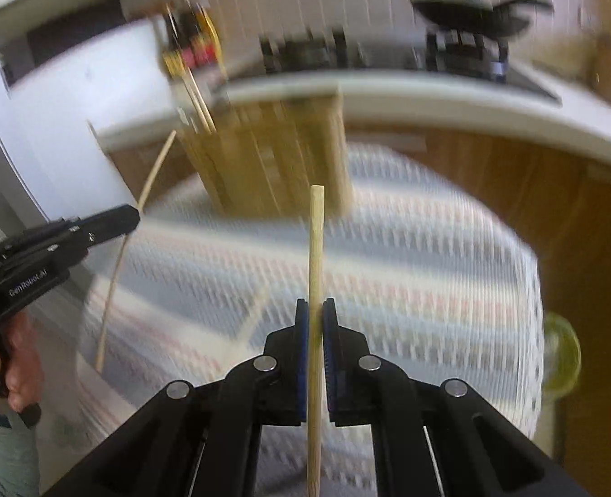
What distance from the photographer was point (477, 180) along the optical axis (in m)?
0.44

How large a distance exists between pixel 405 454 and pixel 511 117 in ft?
1.51

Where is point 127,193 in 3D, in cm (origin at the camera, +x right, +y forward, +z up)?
(-52.2, 68.4, 15.8)

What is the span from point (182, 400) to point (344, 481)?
191 millimetres

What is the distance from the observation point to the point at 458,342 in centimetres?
22.0

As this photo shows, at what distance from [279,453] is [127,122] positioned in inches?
27.44

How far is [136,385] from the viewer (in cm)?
24.9

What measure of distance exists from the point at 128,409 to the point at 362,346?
0.30 metres

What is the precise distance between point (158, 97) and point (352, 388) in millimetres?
818

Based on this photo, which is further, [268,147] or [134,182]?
[134,182]

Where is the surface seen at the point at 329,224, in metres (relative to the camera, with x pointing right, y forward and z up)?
(0.029, 0.340, 0.029)

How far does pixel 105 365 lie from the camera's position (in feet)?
0.88

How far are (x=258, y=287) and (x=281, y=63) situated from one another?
1.742 ft

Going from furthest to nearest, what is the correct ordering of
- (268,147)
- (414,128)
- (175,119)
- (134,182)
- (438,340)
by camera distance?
(134,182) > (175,119) > (414,128) > (268,147) > (438,340)

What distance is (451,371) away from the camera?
20.6 cm

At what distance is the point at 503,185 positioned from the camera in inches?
16.65

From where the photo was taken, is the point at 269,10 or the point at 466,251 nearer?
the point at 466,251

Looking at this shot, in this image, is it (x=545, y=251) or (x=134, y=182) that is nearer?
(x=545, y=251)

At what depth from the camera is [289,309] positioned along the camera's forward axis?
281mm

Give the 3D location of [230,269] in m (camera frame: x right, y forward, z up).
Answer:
(-0.091, 0.328, -0.026)

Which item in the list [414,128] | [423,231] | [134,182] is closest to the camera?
[423,231]

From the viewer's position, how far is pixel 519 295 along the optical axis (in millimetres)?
228

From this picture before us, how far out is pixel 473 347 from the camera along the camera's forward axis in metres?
0.21
